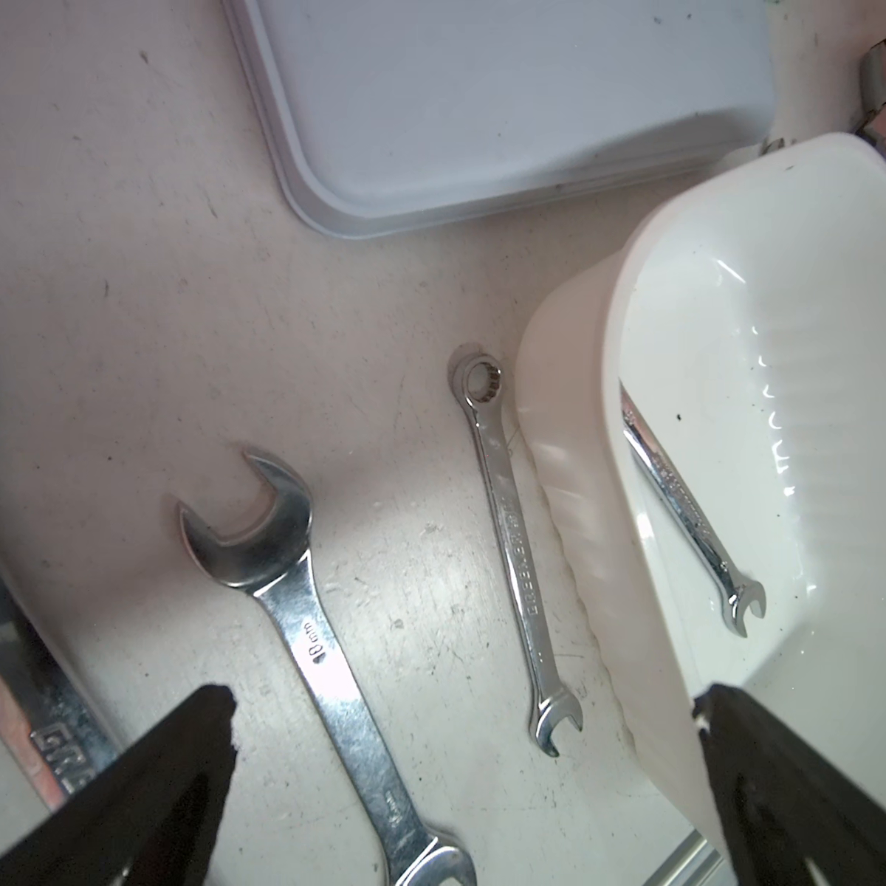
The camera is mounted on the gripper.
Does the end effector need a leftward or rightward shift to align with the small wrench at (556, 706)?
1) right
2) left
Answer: 1
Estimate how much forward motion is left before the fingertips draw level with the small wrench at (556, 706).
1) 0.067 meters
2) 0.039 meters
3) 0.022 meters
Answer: 1
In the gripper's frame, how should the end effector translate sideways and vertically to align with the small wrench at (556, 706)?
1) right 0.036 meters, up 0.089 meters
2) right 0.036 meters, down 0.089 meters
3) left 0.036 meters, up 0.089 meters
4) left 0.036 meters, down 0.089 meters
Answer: 2
